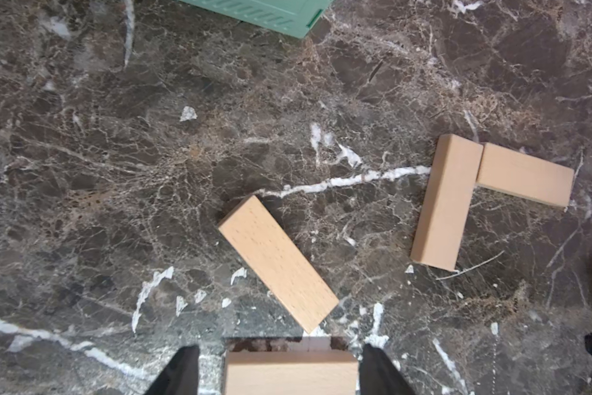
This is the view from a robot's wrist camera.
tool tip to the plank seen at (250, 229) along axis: 0.10 m
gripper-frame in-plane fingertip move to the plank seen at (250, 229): left: 0.02 m; down: 0.03 m
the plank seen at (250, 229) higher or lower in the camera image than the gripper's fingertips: higher
